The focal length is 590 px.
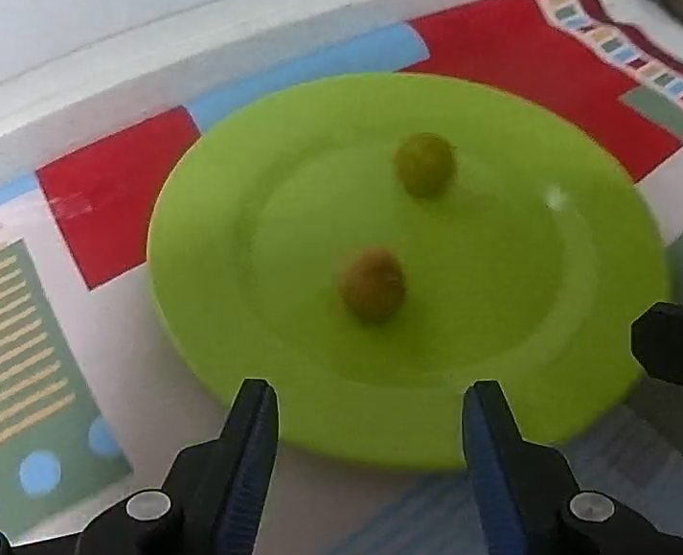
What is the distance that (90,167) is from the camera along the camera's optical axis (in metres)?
0.27

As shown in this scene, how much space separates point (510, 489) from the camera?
0.268ft

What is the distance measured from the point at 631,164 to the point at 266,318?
222 millimetres

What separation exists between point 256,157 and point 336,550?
17.9cm

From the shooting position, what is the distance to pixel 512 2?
391 mm

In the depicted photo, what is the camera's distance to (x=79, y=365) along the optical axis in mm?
216

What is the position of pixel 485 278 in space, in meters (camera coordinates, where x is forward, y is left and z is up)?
(0.241, -0.060, -0.001)

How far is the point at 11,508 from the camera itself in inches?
6.95

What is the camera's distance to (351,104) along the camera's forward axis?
30.0 centimetres

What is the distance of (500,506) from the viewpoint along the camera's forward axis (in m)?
0.08

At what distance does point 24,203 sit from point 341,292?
0.536 ft

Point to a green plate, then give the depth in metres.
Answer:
[472,361], 0.215 metres

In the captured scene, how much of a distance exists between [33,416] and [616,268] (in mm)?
244

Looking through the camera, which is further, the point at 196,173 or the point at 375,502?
the point at 196,173

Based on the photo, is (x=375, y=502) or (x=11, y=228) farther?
(x=11, y=228)

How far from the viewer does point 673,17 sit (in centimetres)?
44.8

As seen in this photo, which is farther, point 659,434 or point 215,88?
point 215,88

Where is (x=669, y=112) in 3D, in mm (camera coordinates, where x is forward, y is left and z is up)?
(339, -219, 108)
